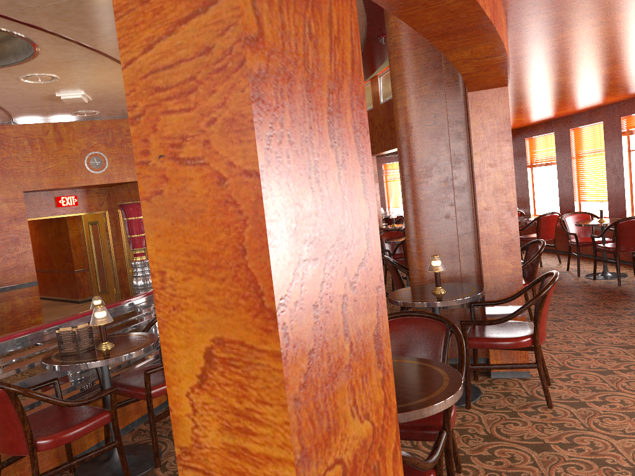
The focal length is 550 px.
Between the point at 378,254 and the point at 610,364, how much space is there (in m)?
3.70

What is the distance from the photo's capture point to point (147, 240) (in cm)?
92

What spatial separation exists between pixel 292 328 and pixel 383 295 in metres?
0.30

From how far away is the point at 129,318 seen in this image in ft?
12.8

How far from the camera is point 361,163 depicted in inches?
39.8

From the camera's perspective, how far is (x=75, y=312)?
1128 cm

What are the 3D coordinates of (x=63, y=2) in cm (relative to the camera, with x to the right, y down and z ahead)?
(-203, -194, 440)

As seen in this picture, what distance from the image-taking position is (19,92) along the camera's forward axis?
283 inches

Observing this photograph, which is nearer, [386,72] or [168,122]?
[168,122]

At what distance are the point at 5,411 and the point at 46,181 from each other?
7.68m

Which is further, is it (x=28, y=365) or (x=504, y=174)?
(x=504, y=174)

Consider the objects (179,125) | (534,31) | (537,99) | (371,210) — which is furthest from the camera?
(537,99)

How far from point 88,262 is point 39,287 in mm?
3328

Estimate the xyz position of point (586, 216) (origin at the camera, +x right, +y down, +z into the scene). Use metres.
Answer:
(3.79, -0.41, 7.74)

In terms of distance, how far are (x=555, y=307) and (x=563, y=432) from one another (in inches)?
119

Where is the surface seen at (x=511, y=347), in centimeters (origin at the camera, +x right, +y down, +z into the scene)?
(120, 63, 340)

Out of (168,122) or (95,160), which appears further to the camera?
(95,160)

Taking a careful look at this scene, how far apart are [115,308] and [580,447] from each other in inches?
117

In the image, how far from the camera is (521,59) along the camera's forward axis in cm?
389

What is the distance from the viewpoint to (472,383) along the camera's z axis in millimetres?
3936

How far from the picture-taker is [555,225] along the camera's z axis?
8378 millimetres

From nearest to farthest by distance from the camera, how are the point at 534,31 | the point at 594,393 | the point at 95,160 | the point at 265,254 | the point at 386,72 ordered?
the point at 265,254, the point at 534,31, the point at 594,393, the point at 386,72, the point at 95,160

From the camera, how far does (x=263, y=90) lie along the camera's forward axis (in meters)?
0.78
